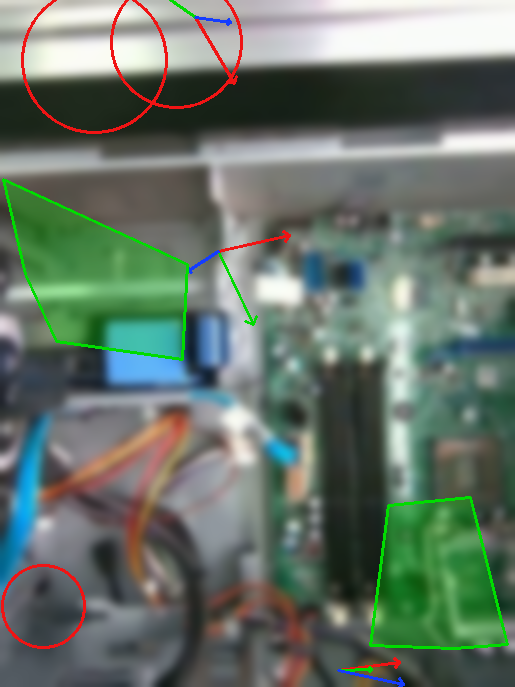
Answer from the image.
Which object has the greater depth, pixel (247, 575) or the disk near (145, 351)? Pixel (247, 575)
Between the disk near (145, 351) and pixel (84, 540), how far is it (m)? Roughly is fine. 0.21 m
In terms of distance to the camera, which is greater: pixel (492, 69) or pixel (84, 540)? Pixel (84, 540)
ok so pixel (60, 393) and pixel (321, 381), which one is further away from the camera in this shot Pixel (321, 381)
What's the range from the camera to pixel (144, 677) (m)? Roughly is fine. 0.31 m
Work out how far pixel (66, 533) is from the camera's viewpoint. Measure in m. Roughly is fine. 0.32 m
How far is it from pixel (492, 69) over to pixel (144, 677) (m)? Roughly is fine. 0.36 m
